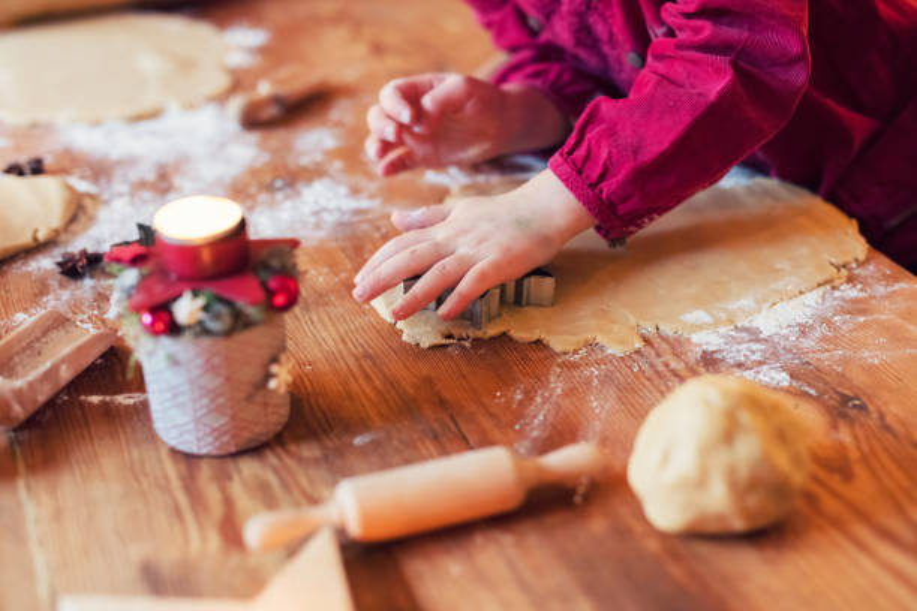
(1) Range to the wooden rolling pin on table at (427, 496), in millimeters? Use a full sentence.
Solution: Seen from the camera, the wooden rolling pin on table at (427, 496) lies at a depth of 597 millimetres.
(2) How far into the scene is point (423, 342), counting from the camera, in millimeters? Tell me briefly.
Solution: The camera's distance to point (423, 342) comes out to 751 millimetres.
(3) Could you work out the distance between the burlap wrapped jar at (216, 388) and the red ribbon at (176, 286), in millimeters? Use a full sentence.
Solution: Taking depth into account, the burlap wrapped jar at (216, 388) and the red ribbon at (176, 286) are 55 millimetres apart.
